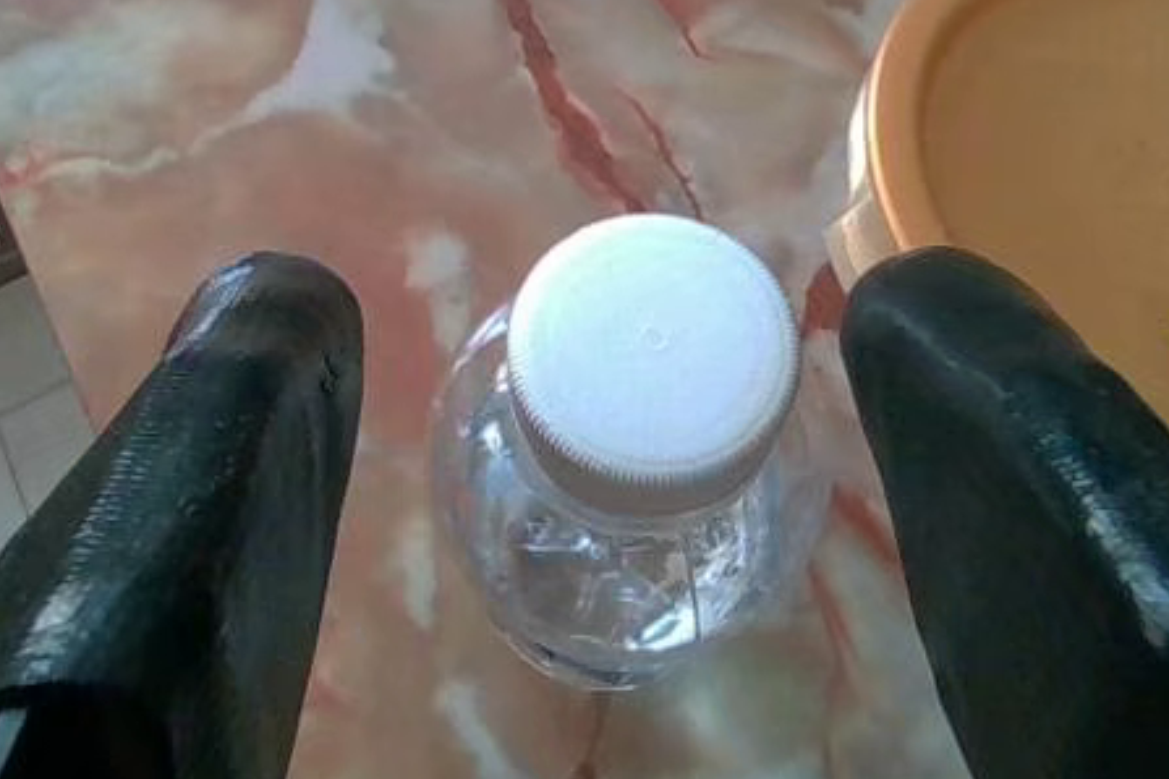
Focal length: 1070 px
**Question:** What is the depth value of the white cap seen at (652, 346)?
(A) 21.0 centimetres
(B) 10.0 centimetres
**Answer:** B

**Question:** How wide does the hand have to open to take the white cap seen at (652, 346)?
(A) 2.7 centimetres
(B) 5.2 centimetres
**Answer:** A

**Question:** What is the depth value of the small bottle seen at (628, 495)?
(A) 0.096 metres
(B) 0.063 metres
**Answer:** A

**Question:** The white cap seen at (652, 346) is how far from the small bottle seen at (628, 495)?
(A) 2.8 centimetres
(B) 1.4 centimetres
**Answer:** B

